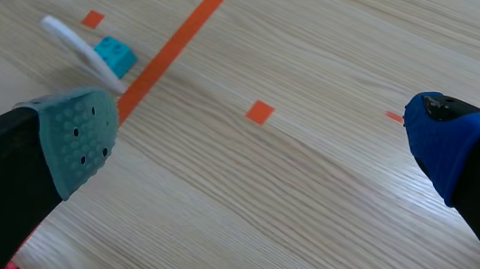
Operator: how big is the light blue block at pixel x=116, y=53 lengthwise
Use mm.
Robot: 39 mm
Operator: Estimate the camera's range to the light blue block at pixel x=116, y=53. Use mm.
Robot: 337 mm
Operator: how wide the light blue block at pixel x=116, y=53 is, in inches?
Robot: 1 in
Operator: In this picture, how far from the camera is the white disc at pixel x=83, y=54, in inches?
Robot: 13 in
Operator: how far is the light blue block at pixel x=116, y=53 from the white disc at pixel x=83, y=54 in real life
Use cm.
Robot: 4 cm
